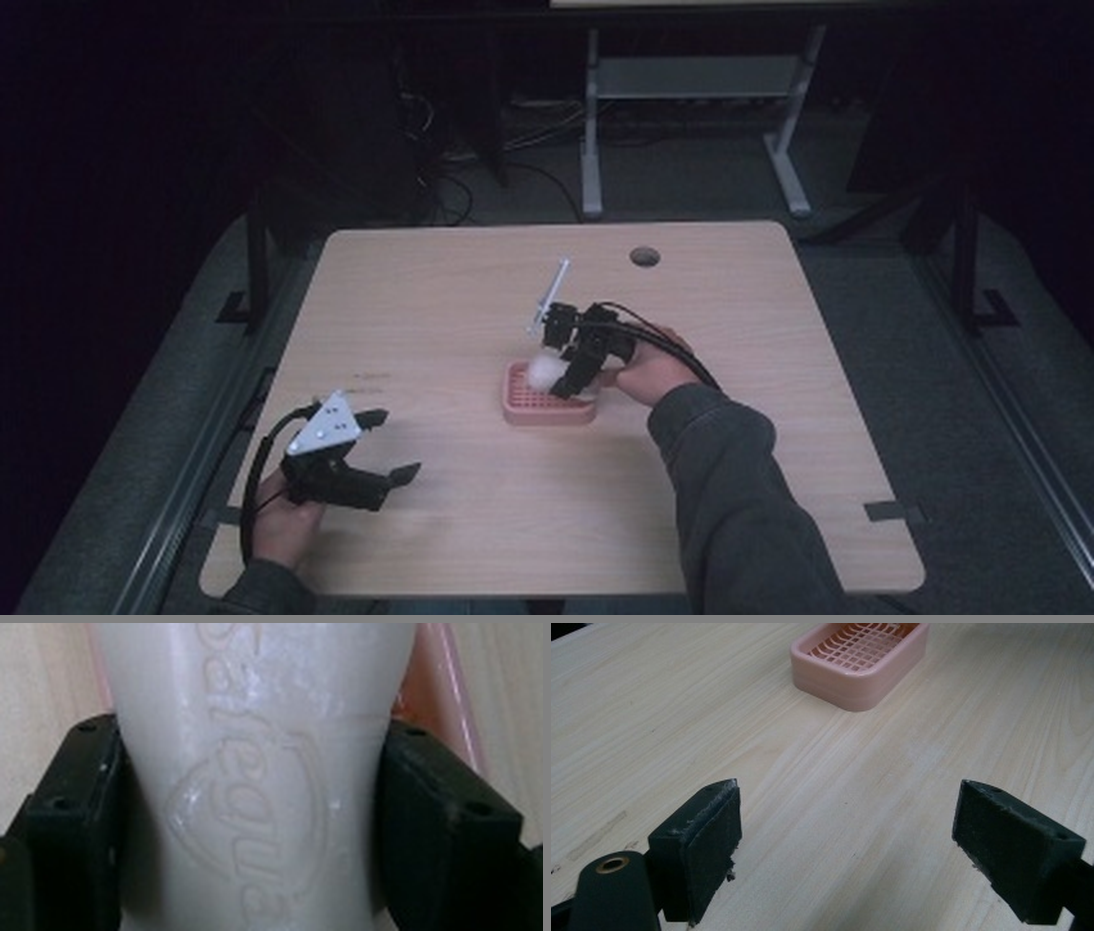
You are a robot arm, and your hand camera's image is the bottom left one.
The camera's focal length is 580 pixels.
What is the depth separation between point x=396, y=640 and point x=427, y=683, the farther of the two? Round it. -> About 7 cm
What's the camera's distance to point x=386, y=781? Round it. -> About 9 cm
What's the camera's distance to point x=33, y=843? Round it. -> About 7 cm
